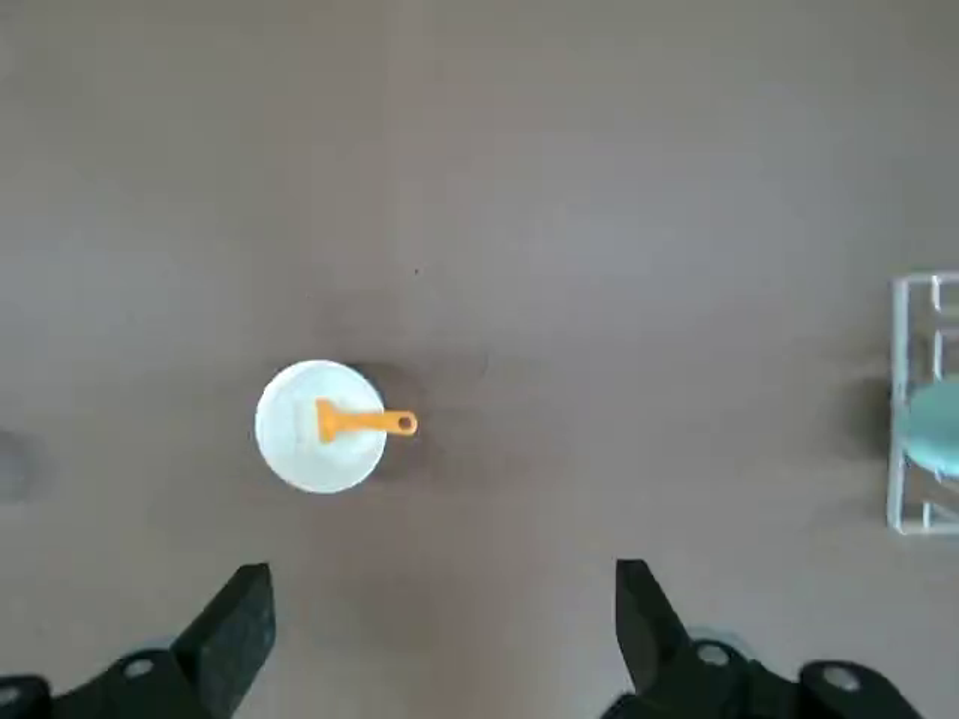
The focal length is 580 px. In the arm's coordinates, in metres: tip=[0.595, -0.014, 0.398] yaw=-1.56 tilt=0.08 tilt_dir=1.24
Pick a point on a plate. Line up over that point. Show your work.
Plate: at (307, 435)
Spot straight below the gripper: (504, 382)
Offset right in the image ≈ -0.187 m
Offset up in the image ≈ -0.049 m
Image right, in the arm's axes = (cos(yaw), sin(yaw)) = (cos(-1.56), sin(-1.56)) = (0.011, -1.000)
Image up, in the arm's axes = (-sin(yaw), cos(yaw)) = (1.000, 0.011)
Move = offset right × image right + offset up × image up = -0.187 × (0.011, -1.000) + (-0.049) × (1.000, 0.011) = (-0.051, 0.186) m
New position = tip + move = (0.595, -0.014) + (-0.051, 0.186) = (0.544, 0.172) m
Length of the move = √((-0.051)² + 0.186²) = 0.193 m
Lined up already (within 0.02 m)? 0.193 ≥ 0.02, so no
